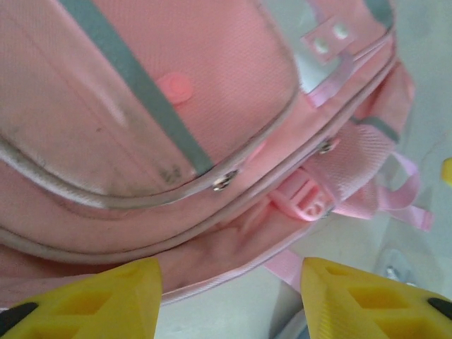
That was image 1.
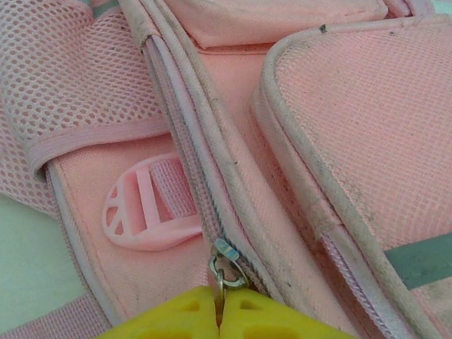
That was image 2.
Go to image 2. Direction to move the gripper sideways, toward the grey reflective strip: right.
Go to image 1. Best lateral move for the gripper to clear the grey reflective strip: right.
